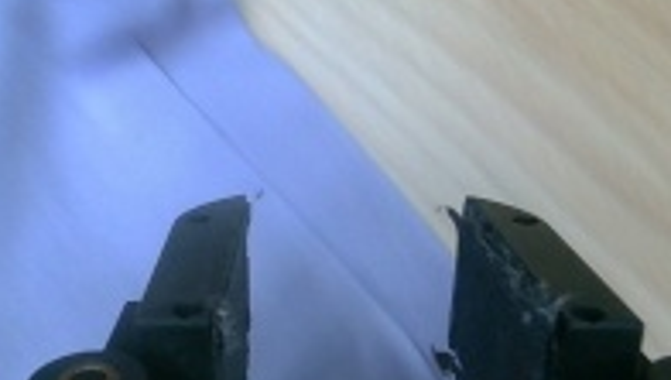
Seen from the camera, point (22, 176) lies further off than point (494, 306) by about 56 millimetres.
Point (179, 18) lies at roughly 156 millimetres from the camera.
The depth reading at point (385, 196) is 153 millimetres.
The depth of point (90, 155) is 150 millimetres.
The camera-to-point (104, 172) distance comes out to 149 millimetres.
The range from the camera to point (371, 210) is 152 millimetres.
